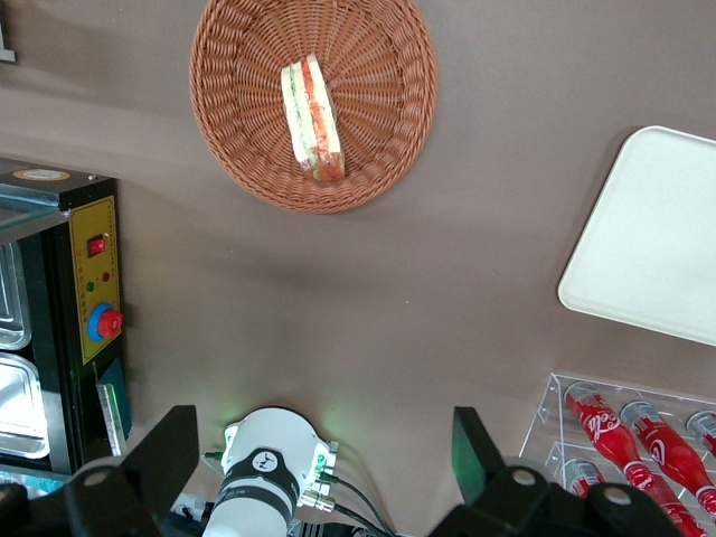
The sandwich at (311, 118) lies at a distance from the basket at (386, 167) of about 0.122 m.
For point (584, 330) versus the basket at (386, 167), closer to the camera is the basket at (386, 167).
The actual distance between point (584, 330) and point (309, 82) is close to 0.531 m.
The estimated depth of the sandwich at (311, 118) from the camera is 0.479 m.
